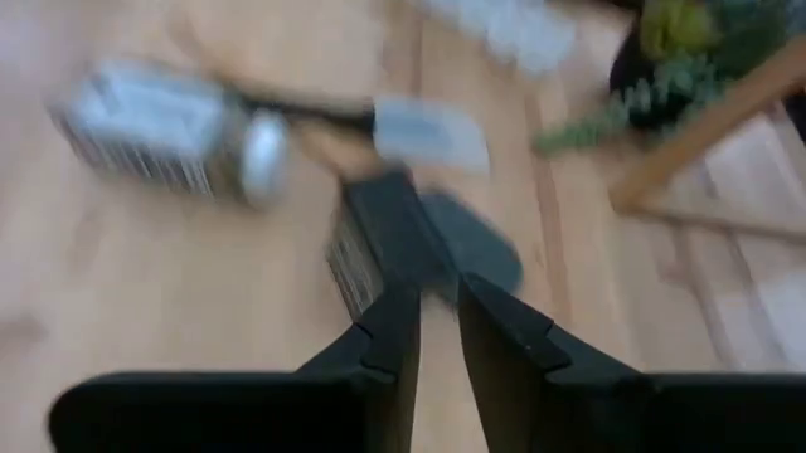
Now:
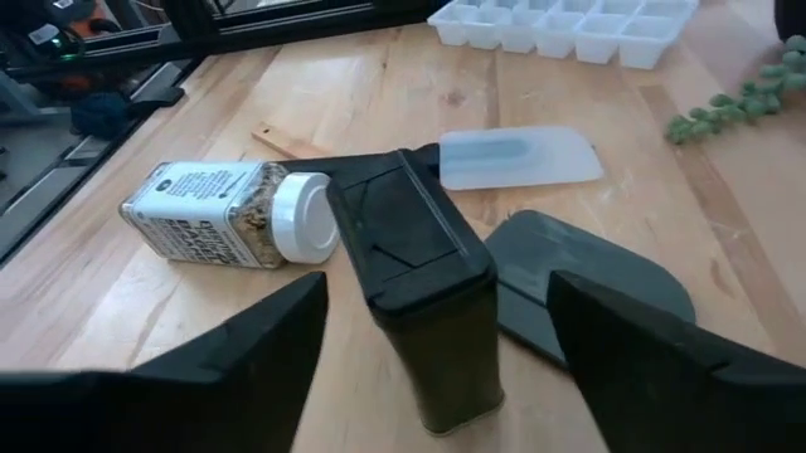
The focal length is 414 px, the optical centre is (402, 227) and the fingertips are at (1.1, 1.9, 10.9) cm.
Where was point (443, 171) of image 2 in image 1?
[378, 136]
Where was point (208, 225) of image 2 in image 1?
[174, 157]
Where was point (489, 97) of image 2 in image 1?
[413, 63]
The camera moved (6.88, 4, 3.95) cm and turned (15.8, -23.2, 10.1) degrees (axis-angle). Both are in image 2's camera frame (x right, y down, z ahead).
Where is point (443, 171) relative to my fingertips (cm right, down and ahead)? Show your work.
Same point in image 1: (378, 136)
Lens distortion: small
With the camera's turn undone = (378, 136) rotated by (-15.8, 23.2, -10.1) degrees = (544, 241)
Disparity in x = 544 - 443 = 101 px
Pixels from centre = 544 - 402 = 142 px
Depth = (focal length · move right - pixels from centre · move ahead) / disparity = (414 · 6.88 - 142 · 3.95) / 101 = (2848.32 - 560.9) / 101 = 2287.42 / 101 = 22.6 cm
Right of the camera = (x - centre x) · depth / focal length = (443 - 402) · 22.6 / 414 = 2.2 cm
Down from the camera = (y - centre y) · depth / focal length = (171 - 227) · 22.6 / 414 = -3.1 cm
Offset = (right, down, depth) - fingertips = (2.2, -3.1, 22.6) - (1.1, 1.9, 10.9) = (1.1, -5.0, 11.7) cm
If I closed now, would that point be between the fingertips? no
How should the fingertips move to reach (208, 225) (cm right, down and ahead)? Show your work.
Same point in image 1: (174, 157)
Lens distortion: small
With the camera's turn undone = (174, 157) rotated by (-15.8, 23.2, -10.1) degrees = (363, 297)
Disparity in x = 363 - 208 = 155 px
Pixels from centre = 363 - 402 = -39 px
Depth = (focal length · move right - pixels from centre · move ahead) / disparity = (414 · 6.88 - (-39) · 3.95) / 155 = (2848.32 - (-154.05)) / 155 = 3002.37 / 155 = 19.4 cm
Right of the camera = (x - centre x) · depth / focal length = (208 - 402) · 19.4 / 414 = -9.1 cm
Down from the camera = (y - centre y) · depth / focal length = (225 - 227) · 19.4 / 414 = -0.1 cm
Offset = (right, down, depth) - fingertips = (-9.1, -0.1, 19.4) - (1.1, 1.9, 10.9) = (-10.2, -2.0, 8.5) cm
If I closed now, would that point be between the fingertips? no
